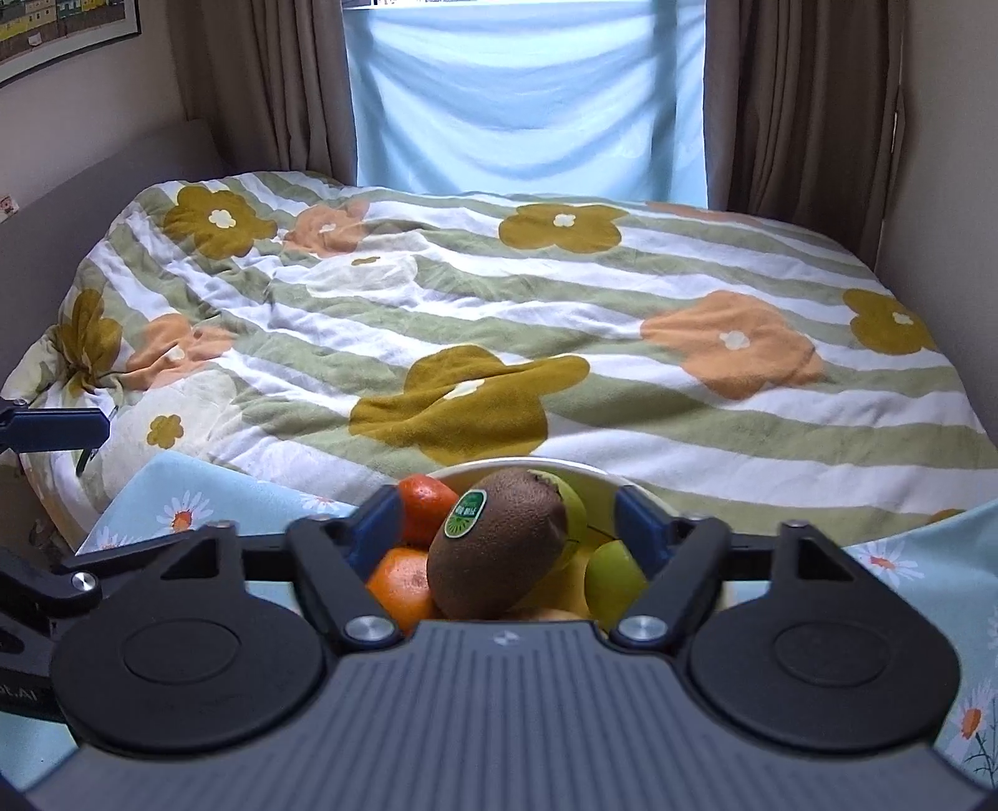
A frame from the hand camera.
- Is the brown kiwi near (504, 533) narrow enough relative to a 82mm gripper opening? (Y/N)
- Y
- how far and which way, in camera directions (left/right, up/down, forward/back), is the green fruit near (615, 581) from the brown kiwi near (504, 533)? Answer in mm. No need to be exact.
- Right: 44mm, down: 30mm and forward: 24mm
